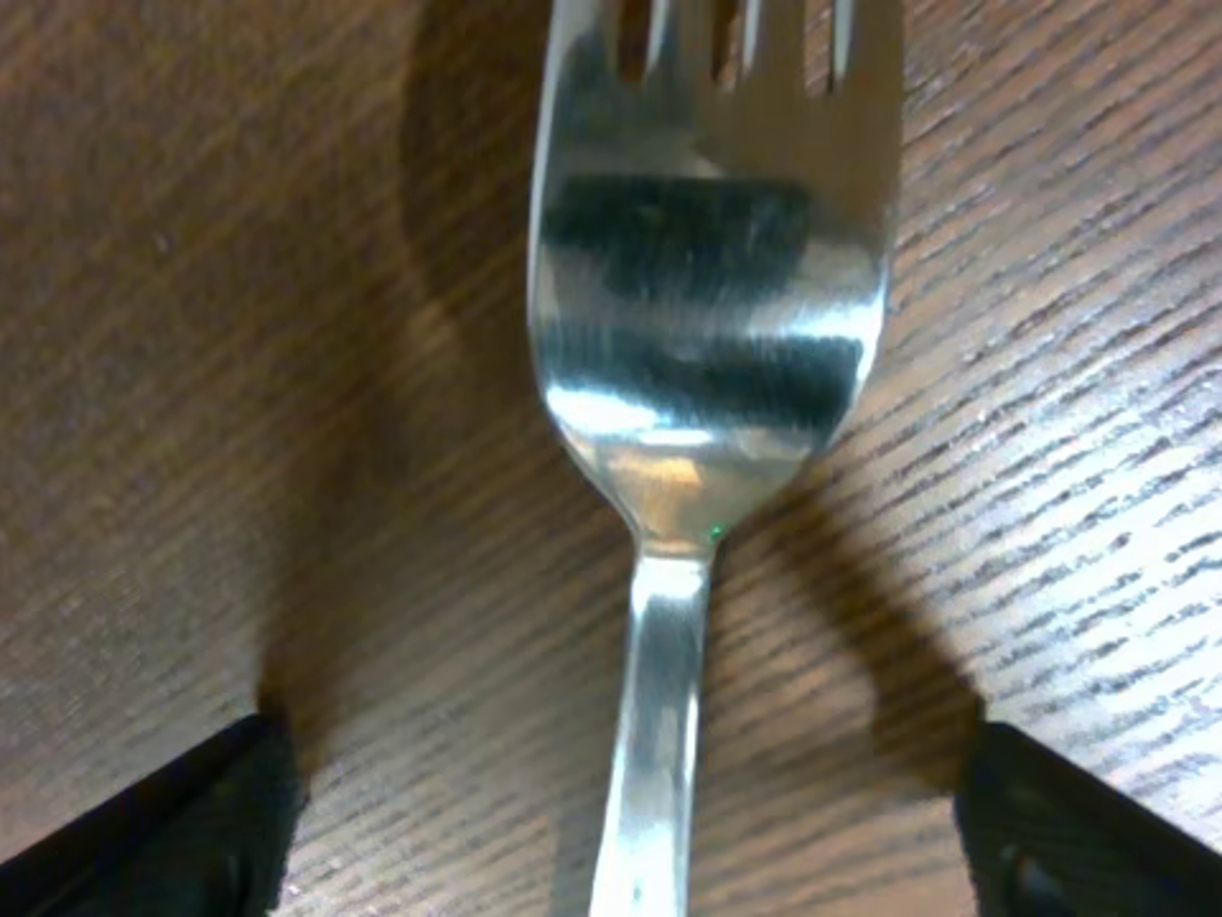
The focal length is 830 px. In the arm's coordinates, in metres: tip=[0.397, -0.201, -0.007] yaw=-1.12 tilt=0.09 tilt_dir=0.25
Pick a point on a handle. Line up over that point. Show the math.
Handle: pixel (642, 862)
Where the gripper would land: (619, 758)
Gap right in the picture ≈ 0.002 m
Gap up in the picture ≈ -0.011 m
Picture right, in the arm's axes = (cos(yaw), sin(yaw)) = (cos(-1.12), sin(-1.12)) = (0.436, -0.900)
Picture up, in the arm's axes = (-sin(yaw), cos(yaw)) = (0.900, 0.436)
Move = gap right · picture right + gap up · picture up = 0.002 · (0.436, -0.900) + (-0.011) · (0.900, 0.436) = (-0.009, -0.007) m
Target = tip + move = (0.397, -0.201) + (-0.009, -0.007) = (0.388, -0.208) m
Length of the move = √((-0.009)² + (-0.007)²) = 0.011 m
Lined up before the move (within 0.02 m)? 0.011 < 0.02, so yes
